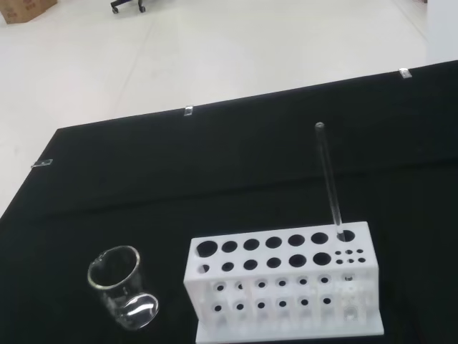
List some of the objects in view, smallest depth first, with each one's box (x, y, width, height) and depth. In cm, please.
- glass stirring rod: [315, 122, 31, 120], 45.1 cm
- clear glass beaker: [87, 246, 72, 84], 59.4 cm

